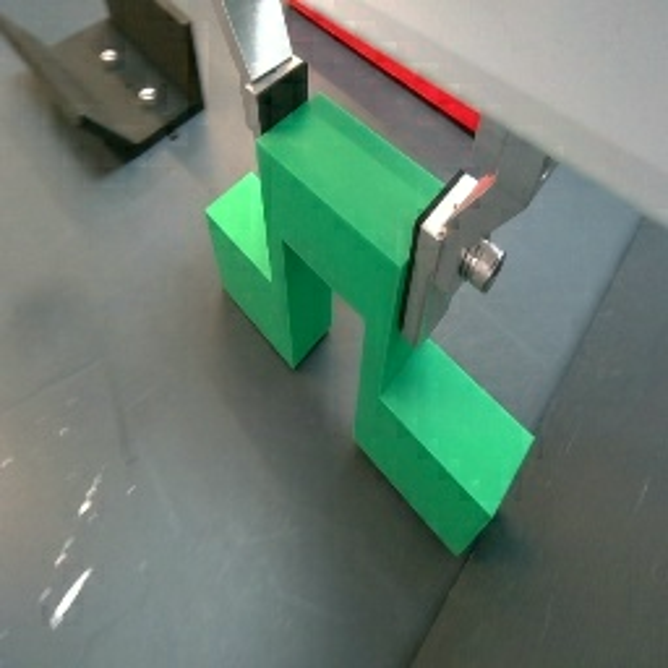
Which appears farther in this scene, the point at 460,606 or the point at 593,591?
the point at 460,606

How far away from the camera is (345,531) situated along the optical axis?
18.5 cm

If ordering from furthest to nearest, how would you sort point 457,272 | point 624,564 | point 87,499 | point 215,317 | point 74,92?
point 74,92
point 215,317
point 87,499
point 624,564
point 457,272

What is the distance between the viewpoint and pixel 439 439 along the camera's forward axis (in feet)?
0.500

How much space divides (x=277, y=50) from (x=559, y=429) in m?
0.174

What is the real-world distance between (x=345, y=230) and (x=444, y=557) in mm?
124

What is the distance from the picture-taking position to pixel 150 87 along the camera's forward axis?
29.9 cm

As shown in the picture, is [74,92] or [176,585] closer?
[176,585]

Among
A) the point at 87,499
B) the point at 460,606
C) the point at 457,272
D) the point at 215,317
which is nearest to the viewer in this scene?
the point at 457,272

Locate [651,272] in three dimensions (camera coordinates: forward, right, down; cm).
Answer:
(22.3, 17.9, -2.5)

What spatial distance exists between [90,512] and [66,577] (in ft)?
0.069

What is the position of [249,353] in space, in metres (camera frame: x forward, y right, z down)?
(0.220, -0.042, 0.008)

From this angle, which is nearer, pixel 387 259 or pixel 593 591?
pixel 387 259

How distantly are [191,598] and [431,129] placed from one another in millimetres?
274

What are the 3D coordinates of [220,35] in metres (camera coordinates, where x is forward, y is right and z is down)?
(0.342, -0.090, -0.190)

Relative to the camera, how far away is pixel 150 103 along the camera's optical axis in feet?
0.942

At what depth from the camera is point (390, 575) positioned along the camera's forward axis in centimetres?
17.8

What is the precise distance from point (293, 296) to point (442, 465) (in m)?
0.083

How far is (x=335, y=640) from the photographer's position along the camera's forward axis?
167 mm

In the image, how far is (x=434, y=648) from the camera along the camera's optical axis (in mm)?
157

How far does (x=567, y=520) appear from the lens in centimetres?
15.9

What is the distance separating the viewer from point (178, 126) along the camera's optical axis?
11.47 inches
